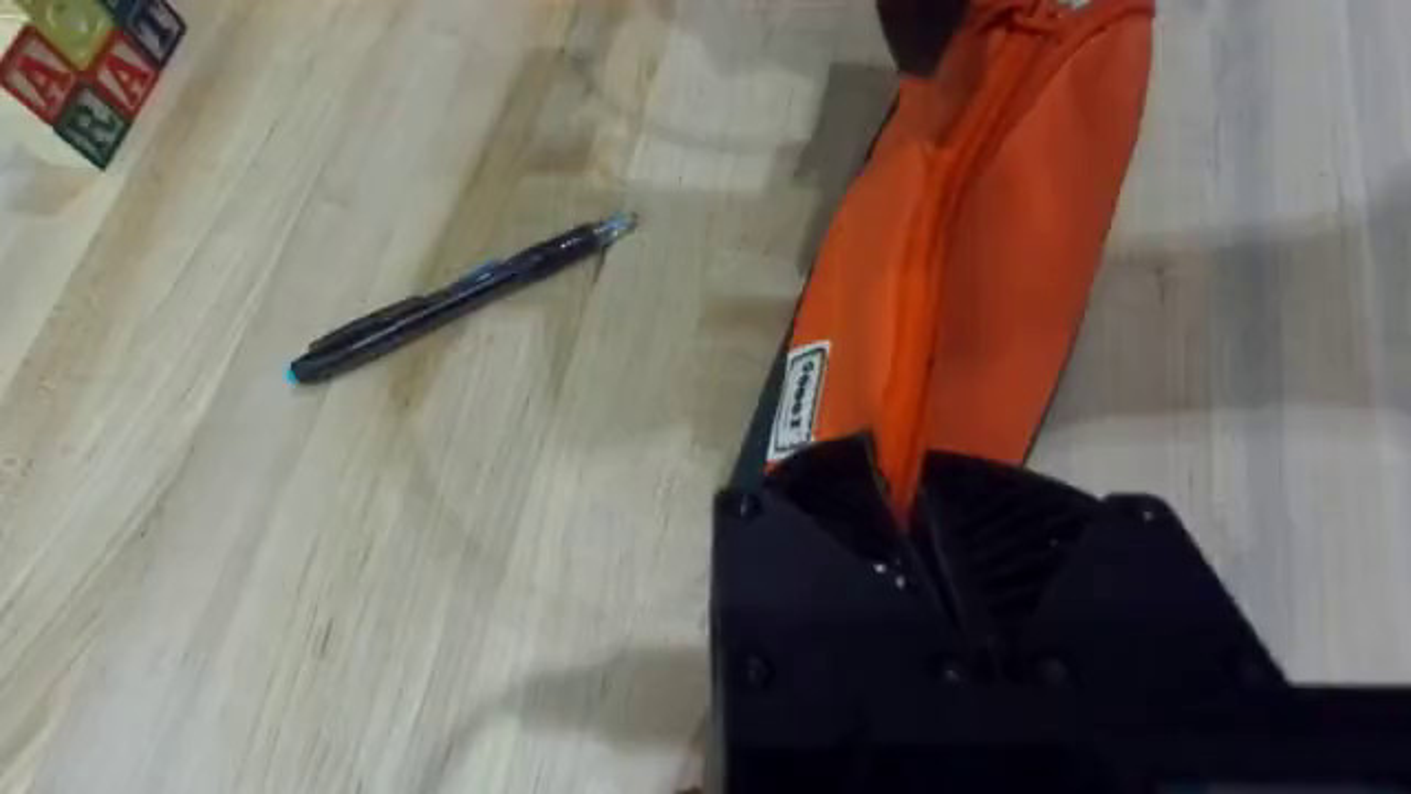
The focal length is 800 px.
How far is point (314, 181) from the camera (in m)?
0.354
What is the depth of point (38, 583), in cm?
28.9
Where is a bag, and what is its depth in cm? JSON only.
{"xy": [1026, 106], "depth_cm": 22.7}
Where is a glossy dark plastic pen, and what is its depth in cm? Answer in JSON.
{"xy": [404, 320], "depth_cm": 31.2}
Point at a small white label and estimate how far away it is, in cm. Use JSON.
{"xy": [805, 367], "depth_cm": 23.7}
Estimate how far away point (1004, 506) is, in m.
0.153
